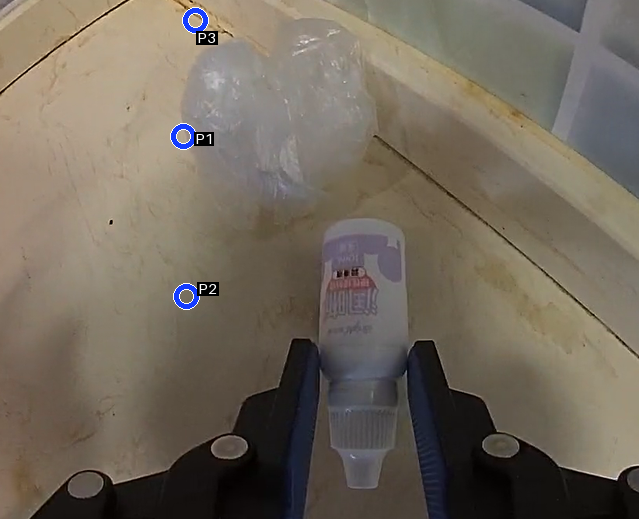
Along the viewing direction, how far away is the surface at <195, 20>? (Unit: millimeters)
219 mm.
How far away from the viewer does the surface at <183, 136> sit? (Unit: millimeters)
184 mm.
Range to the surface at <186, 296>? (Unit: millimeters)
154 mm.
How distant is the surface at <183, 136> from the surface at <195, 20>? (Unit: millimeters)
81 mm.
